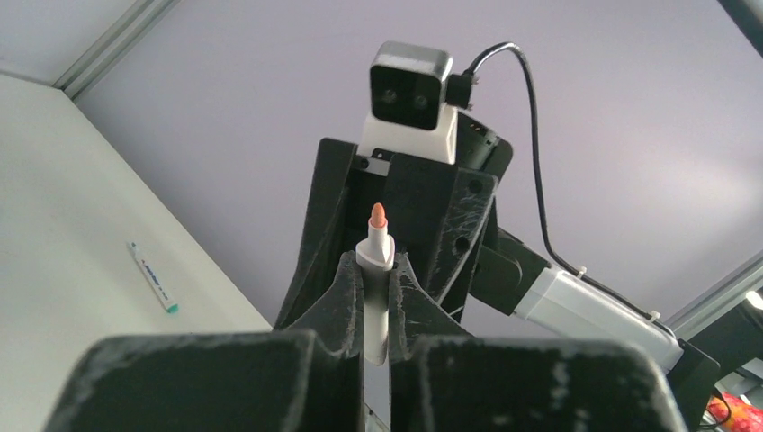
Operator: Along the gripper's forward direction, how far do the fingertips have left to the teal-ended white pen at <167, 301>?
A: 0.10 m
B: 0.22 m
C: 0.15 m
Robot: C: 0.15 m
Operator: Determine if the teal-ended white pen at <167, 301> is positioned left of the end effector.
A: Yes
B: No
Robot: A: Yes
